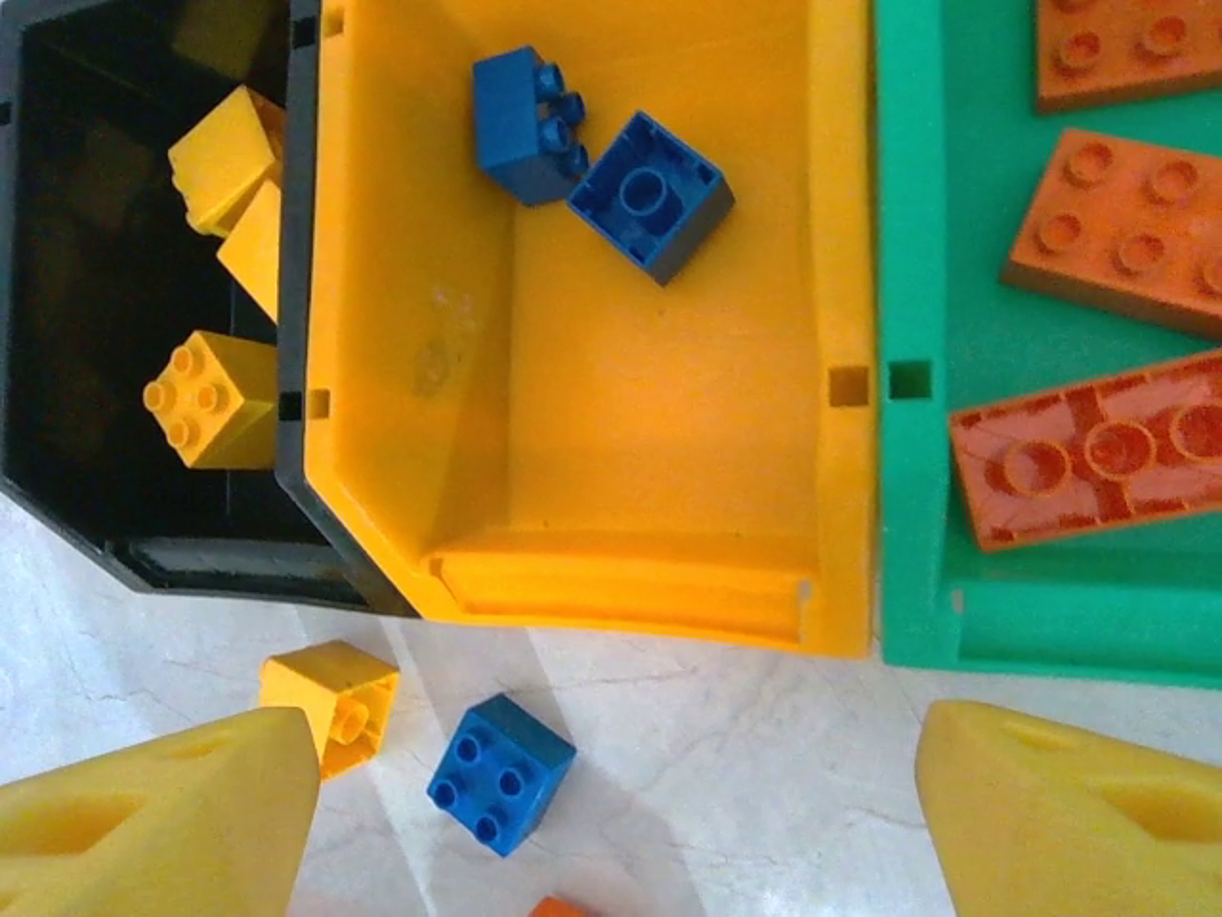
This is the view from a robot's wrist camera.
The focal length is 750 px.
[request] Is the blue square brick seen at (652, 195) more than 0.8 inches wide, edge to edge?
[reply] yes
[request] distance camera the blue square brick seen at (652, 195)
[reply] approx. 8.1 inches
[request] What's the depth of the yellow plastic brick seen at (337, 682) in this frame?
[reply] approx. 9.1 inches
